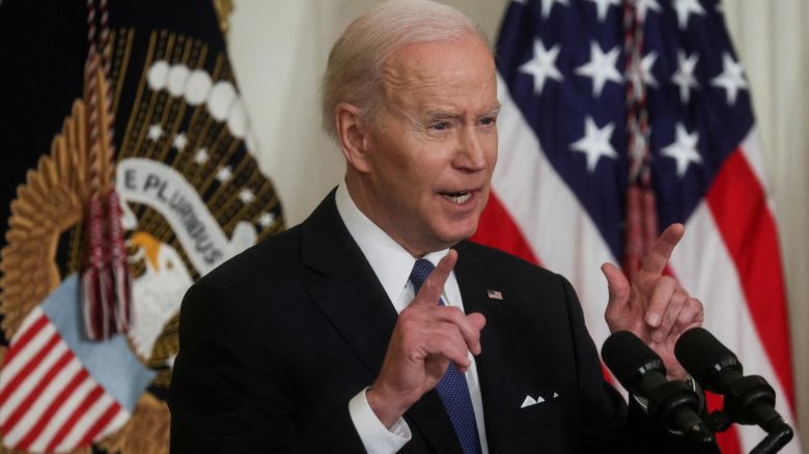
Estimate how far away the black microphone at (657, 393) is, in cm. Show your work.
Edges: (605, 341), (713, 440)
Actual size parallel to the image plane ≈ 18.1 cm
Size in the image = √((713 − 605)² + (440 − 341)²) = 147 px
Focal length ≈ 4460 px
Depth = focal length × actual size / size in the image = 4460 × 18.1 / 147 = 549.2 cm
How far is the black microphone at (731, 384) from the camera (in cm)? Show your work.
Edges: (675, 345), (789, 442)
Actual size parallel to the image plane ≈ 18.5 cm
Size in the image = √((789 − 675)² + (442 − 345)²) = 150 px
Depth = focal length × actual size / size in the image = 4460 × 18.5 / 150 = 550.1 cm
